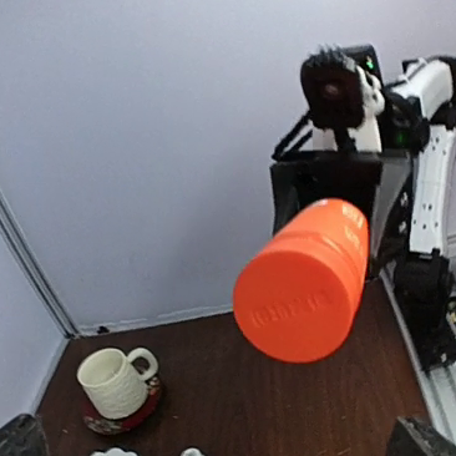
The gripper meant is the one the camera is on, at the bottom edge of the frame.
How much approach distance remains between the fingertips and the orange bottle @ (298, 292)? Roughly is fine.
3 inches or so.
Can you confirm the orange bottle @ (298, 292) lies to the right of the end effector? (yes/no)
yes
